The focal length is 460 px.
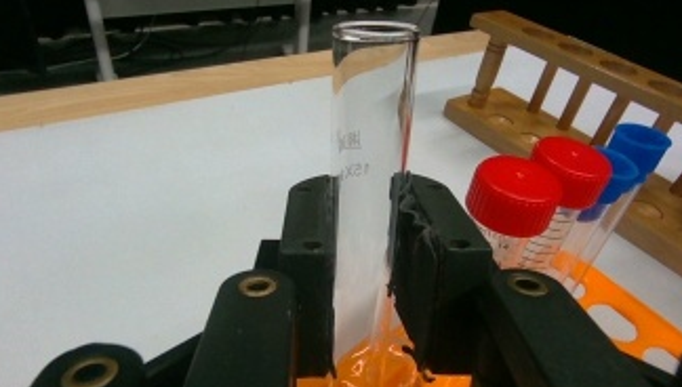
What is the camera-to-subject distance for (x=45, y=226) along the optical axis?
242 mm

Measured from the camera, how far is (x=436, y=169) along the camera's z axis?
1.081 ft

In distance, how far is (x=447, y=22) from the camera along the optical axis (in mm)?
1518

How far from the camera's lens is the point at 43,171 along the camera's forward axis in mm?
277

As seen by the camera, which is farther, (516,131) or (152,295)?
(516,131)

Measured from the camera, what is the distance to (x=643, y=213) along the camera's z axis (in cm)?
29.1

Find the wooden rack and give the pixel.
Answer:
(607,118)

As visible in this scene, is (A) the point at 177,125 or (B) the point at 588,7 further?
(B) the point at 588,7

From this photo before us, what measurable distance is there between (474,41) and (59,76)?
63.61 inches

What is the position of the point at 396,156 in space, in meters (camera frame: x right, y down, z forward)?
(0.009, -0.006, 0.075)

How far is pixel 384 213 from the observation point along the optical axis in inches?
3.07

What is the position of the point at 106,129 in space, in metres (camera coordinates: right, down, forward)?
(-0.170, -0.046, 0.321)

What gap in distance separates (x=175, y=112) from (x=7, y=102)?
0.508 feet

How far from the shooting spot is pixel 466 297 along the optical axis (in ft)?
0.23

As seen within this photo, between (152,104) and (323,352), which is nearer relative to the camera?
(323,352)

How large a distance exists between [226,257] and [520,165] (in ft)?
0.56

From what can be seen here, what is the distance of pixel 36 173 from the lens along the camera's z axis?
0.28 metres

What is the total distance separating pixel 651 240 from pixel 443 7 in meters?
1.40
